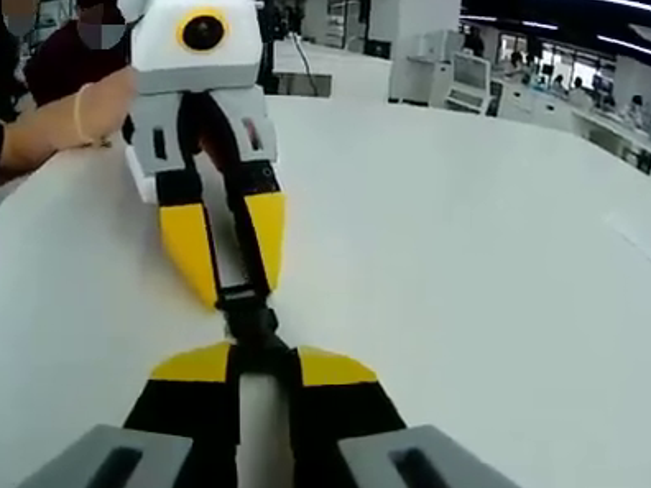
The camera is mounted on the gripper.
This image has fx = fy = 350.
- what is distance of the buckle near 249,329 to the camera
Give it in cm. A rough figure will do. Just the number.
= 14
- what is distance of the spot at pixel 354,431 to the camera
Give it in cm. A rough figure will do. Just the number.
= 7
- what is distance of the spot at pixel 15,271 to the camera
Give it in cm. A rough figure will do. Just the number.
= 14
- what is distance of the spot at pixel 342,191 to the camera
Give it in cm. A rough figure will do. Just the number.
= 28
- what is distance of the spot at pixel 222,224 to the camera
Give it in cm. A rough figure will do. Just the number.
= 21
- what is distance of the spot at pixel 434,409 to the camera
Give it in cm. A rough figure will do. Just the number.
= 12
